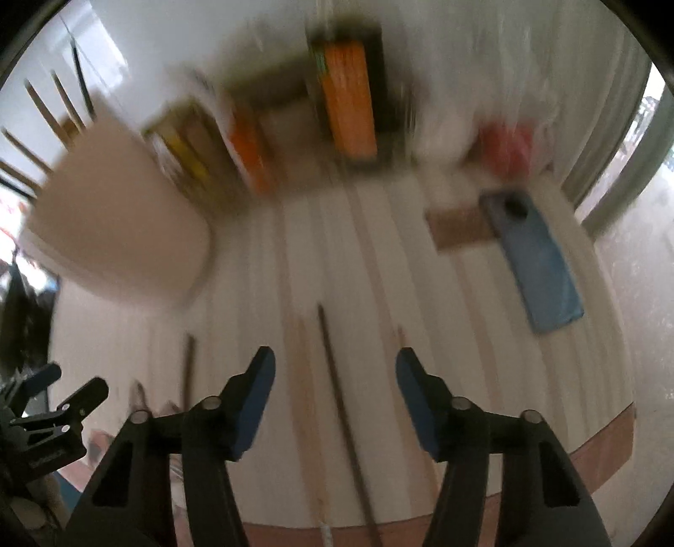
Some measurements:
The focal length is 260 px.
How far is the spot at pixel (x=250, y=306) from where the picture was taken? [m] The camera is 0.233 m from the spot at pixel (x=250, y=306).
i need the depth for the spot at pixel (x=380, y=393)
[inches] Depth: 7.3 in.
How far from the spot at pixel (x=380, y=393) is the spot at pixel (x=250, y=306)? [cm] About 13.9 cm apart.
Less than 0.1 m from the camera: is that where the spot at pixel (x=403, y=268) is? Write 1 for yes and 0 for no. 0
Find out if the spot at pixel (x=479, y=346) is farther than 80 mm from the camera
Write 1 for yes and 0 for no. 1
